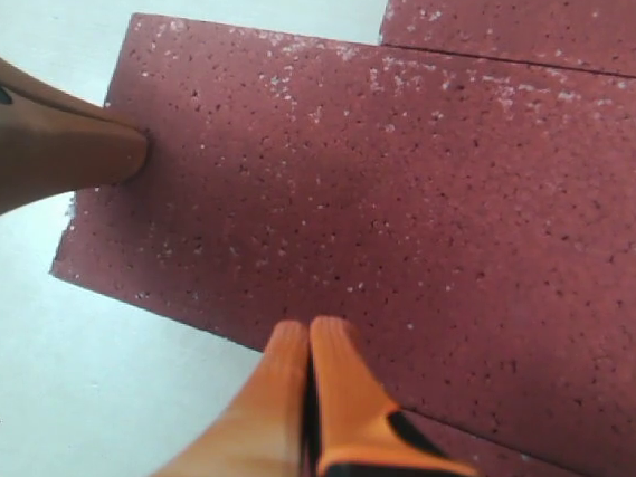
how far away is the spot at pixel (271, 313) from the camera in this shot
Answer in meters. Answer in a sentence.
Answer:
The depth of the spot at pixel (271, 313) is 0.20 meters.
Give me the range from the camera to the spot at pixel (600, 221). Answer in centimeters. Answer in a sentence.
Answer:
Relative to the camera, the spot at pixel (600, 221) sits at a depth of 17 centimeters.
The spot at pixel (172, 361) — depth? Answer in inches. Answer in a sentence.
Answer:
The distance from the camera to the spot at pixel (172, 361) is 10 inches.
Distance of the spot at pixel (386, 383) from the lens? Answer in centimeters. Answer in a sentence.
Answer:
The camera sees the spot at pixel (386, 383) at a depth of 18 centimeters.
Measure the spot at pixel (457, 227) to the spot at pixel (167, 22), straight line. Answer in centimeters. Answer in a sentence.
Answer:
Going straight from the spot at pixel (457, 227) to the spot at pixel (167, 22) covers 15 centimeters.
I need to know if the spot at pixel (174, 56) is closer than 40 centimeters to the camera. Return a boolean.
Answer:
true
